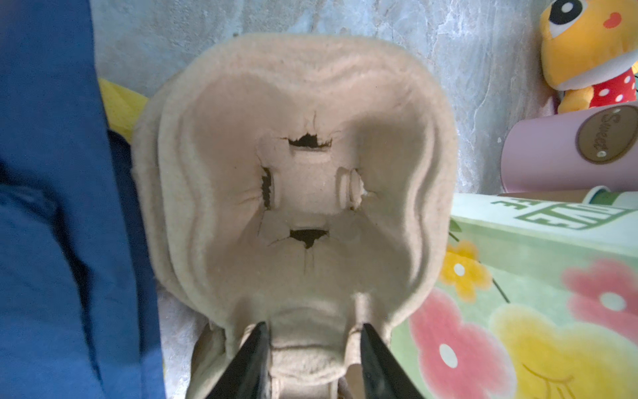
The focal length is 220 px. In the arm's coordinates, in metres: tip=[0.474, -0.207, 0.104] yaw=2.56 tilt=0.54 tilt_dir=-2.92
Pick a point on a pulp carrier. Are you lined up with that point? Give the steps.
Pulp carrier: at (303, 103)
Spot straight below the gripper: (312, 334)
Offset right in the image ≈ -0.006 m
Offset up in the image ≈ 0.085 m
Image right, in the arm's axes = (cos(yaw), sin(yaw)) = (cos(2.56), sin(2.56)) = (-0.836, 0.549)
Image up, in the arm's axes = (-sin(yaw), cos(yaw)) = (-0.549, -0.836)
Move = offset right × image right + offset up × image up = -0.006 × (-0.836, 0.549) + 0.085 × (-0.549, -0.836) = (-0.042, -0.074) m
New position = tip + move = (0.474, -0.207) + (-0.042, -0.074) = (0.432, -0.281) m
Distance to move = √((-0.042)² + (-0.074)²) = 0.085 m
Lined up (within 0.02 m)? 0.085 ≥ 0.02, so no
